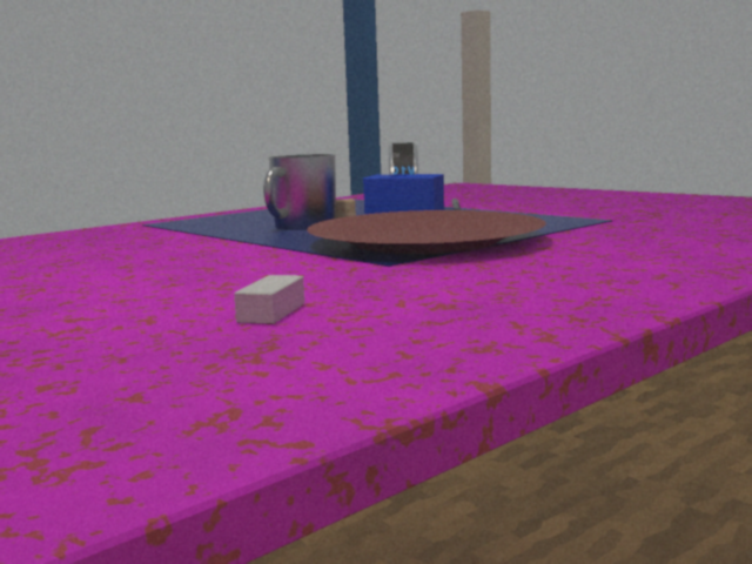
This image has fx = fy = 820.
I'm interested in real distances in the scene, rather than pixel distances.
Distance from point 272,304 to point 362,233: 32 centimeters
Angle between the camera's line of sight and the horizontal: 12°
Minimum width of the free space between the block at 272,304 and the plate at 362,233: 14 centimeters
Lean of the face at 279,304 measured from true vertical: 0°
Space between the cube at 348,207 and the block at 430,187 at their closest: 2 centimeters
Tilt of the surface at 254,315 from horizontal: 90°
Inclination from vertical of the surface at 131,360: 90°
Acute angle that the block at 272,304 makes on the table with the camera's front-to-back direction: 16°
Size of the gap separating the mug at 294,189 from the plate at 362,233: 5 centimeters
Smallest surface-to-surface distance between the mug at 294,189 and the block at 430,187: 3 centimeters
